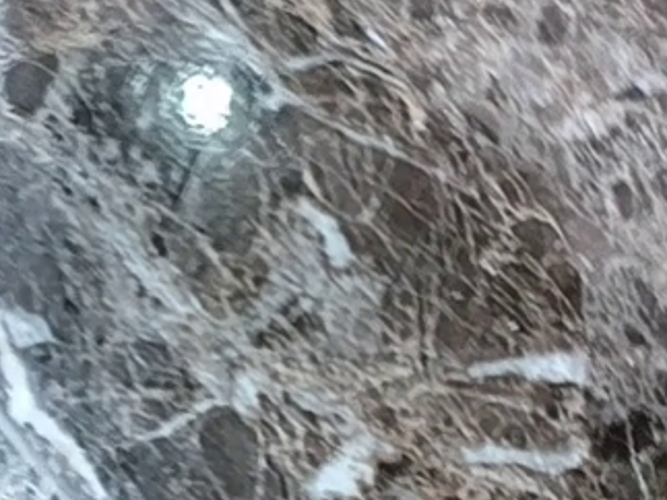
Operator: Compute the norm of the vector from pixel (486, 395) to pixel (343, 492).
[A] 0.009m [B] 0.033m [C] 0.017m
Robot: [B]
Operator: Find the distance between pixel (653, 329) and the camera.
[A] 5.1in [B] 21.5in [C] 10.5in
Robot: [A]
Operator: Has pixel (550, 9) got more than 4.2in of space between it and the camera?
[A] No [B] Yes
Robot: [B]
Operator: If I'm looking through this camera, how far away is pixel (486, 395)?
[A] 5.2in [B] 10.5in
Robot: [A]
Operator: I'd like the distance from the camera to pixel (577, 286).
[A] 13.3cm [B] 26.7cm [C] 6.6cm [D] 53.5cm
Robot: [A]
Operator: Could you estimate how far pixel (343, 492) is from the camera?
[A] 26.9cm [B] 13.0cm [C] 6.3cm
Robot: [B]
